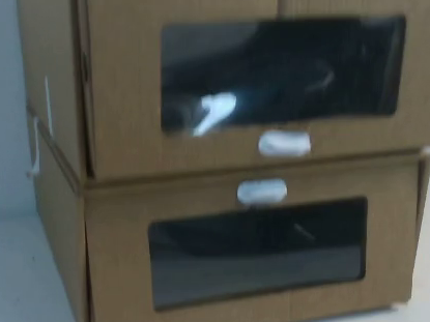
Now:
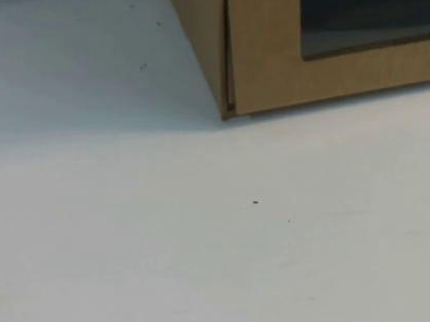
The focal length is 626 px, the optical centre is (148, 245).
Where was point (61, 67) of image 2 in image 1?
out of view
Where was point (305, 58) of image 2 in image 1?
[157, 310]
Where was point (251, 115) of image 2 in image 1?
out of view
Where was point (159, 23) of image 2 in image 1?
[35, 256]
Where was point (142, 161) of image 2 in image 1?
out of view
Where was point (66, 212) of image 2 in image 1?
out of view
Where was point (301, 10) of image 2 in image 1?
[152, 270]
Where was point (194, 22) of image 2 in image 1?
[64, 266]
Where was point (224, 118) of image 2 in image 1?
out of view
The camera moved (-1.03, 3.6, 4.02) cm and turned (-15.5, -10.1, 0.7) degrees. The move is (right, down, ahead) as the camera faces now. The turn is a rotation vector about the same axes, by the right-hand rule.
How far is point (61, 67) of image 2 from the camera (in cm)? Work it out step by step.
Same point in image 1: out of view, so can't triangulate
Estimated depth ≈ 44.0 cm
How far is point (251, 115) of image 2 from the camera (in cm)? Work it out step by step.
Same point in image 1: out of view, so can't triangulate
Estimated depth ≈ 36.7 cm
